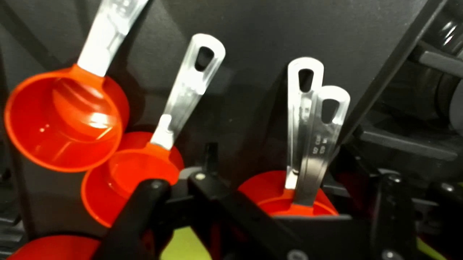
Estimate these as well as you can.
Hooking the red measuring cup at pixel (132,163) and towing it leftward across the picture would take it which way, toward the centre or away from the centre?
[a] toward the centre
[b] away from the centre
b
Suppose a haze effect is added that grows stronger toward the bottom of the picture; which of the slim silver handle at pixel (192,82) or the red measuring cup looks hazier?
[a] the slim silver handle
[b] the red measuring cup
b
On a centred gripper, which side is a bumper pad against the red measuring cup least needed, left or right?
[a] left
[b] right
b
